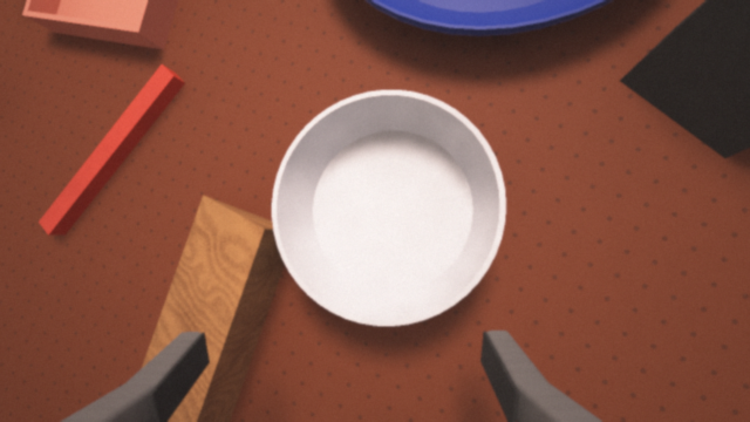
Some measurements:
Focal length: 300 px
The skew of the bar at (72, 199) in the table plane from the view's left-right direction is 48 degrees.
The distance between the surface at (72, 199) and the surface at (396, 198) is 19 cm.
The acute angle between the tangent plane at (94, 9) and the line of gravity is 90 degrees.
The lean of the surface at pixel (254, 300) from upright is 0 degrees.
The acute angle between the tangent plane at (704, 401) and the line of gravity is 90 degrees.
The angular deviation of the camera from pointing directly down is 13 degrees.
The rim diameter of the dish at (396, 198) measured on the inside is 9 cm.
